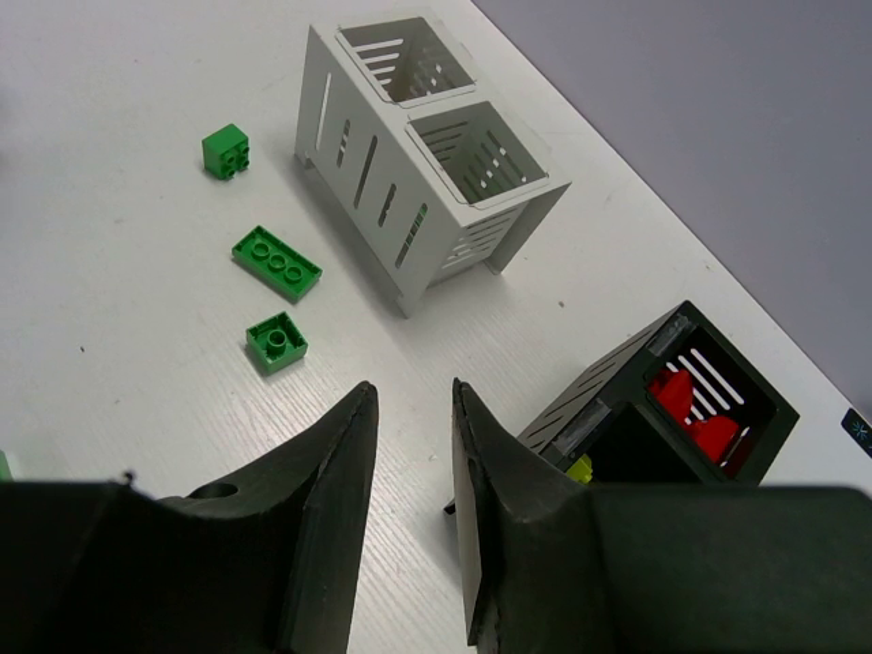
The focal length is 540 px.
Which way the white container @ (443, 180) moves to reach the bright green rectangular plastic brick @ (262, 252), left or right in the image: left.
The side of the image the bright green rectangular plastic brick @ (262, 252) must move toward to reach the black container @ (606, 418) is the right.
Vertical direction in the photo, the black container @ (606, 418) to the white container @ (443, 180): up.
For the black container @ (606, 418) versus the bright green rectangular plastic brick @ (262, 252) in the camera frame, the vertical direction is down.
